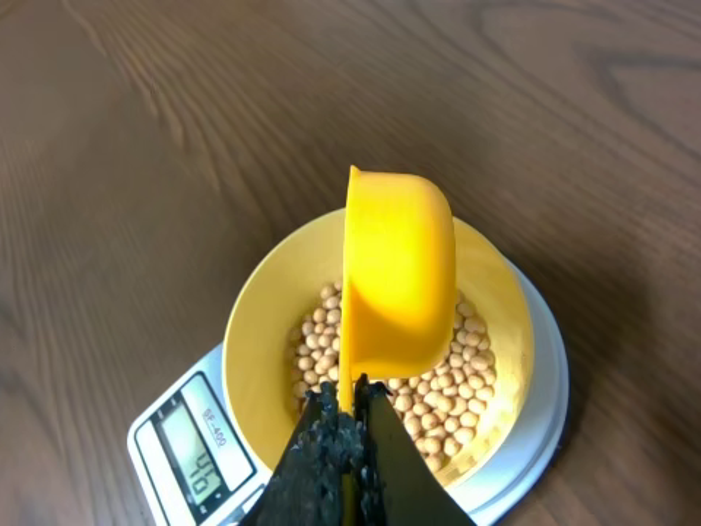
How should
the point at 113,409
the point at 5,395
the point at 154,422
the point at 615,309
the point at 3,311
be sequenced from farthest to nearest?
the point at 3,311 → the point at 5,395 → the point at 113,409 → the point at 154,422 → the point at 615,309

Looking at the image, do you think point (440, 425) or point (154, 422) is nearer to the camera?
point (440, 425)

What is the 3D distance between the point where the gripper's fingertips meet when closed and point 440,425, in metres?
0.11

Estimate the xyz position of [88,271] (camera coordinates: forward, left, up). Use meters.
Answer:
(0.357, 0.202, -0.006)

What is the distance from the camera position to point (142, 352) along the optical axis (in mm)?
307

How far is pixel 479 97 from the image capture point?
32.9cm

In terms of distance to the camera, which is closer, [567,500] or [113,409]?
[567,500]

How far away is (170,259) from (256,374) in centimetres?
17.2

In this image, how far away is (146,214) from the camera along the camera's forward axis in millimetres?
369

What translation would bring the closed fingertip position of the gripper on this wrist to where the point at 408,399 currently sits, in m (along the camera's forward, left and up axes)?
(0.104, -0.028, -0.023)

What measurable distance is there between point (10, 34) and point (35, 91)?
0.592 ft

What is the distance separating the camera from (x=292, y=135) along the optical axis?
36.4 cm

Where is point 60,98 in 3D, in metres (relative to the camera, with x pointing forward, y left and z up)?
(0.496, 0.313, 0.178)

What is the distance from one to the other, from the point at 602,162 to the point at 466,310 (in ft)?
0.47

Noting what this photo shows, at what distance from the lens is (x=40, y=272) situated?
0.37 m

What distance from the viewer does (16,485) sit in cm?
28.6

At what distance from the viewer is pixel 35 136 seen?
18.62 inches

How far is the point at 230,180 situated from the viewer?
0.36 metres

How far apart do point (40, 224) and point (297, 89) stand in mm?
253

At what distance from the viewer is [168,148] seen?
40.1 cm

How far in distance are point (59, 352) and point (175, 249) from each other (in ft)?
0.36

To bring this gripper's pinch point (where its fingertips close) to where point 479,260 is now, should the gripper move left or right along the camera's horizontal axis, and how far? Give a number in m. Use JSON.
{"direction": "right", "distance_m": 0.053}

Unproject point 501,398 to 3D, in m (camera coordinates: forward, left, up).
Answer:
(0.185, -0.058, -0.052)

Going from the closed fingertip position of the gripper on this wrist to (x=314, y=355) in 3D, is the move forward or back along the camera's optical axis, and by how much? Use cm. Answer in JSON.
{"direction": "forward", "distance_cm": 12.2}

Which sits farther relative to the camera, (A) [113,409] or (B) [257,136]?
(B) [257,136]

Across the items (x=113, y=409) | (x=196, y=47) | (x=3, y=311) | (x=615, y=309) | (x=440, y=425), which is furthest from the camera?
(x=196, y=47)

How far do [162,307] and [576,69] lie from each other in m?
0.32
